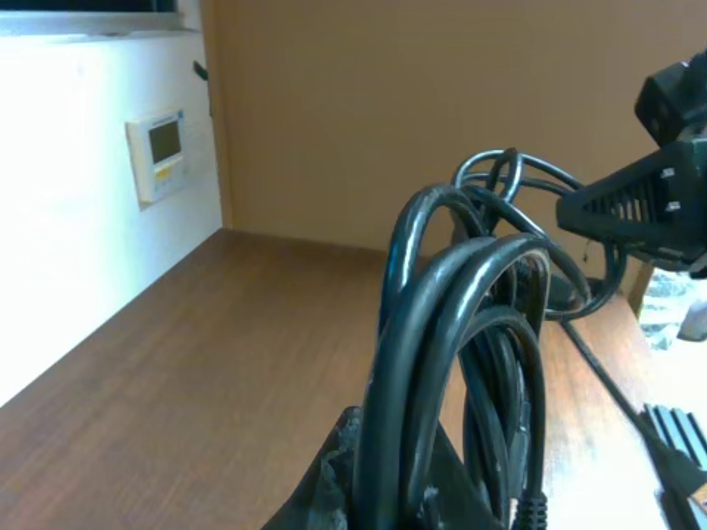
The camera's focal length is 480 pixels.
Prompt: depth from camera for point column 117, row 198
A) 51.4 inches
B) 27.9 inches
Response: B

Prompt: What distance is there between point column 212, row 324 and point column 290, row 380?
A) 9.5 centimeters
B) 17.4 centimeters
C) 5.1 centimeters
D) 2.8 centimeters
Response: B

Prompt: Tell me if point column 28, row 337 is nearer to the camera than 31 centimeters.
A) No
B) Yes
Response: A

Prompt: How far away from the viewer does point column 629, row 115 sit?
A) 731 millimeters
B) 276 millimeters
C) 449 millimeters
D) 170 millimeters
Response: A

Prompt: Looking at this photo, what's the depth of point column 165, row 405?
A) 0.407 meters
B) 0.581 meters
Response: B

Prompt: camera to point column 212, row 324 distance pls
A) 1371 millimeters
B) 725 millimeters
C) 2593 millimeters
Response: B

